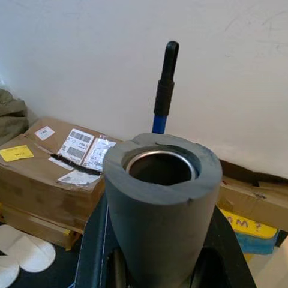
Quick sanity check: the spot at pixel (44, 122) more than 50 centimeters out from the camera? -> Yes.
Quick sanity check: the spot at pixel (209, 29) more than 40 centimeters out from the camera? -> Yes.
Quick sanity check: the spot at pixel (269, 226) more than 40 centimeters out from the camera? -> Yes.
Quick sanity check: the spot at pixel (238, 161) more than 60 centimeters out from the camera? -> Yes.
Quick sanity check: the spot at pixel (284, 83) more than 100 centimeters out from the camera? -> No.
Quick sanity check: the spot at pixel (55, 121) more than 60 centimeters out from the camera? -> Yes.
